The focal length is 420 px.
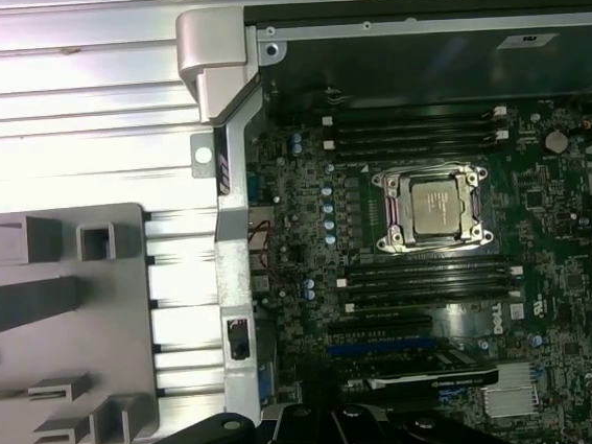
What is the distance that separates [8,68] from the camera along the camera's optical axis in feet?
1.232

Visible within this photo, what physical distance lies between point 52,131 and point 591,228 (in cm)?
49.1

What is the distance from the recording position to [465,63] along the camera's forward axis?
28.2cm

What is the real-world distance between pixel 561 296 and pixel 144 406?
378 millimetres

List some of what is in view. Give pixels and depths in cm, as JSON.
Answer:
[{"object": "processor socket", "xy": [435, 209], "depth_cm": 35.4}]

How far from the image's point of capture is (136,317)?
14.29 inches

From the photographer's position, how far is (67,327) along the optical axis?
35.9cm

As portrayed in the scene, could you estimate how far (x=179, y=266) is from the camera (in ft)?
1.217

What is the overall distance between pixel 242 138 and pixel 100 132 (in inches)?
8.49

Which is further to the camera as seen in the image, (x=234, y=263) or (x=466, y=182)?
(x=466, y=182)

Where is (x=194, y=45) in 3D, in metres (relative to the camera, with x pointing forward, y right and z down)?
(0.212, -0.052, -0.090)

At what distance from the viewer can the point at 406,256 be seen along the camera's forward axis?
1.173 ft

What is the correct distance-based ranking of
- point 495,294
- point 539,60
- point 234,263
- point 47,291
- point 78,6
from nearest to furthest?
point 234,263 → point 539,60 → point 47,291 → point 495,294 → point 78,6

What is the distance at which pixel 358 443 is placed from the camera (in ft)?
0.316

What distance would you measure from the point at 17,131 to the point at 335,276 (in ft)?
1.040

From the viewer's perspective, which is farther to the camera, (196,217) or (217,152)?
(196,217)

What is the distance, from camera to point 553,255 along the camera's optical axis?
36.3 centimetres

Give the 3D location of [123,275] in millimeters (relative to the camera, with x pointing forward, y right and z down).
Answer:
(364, -153, 47)
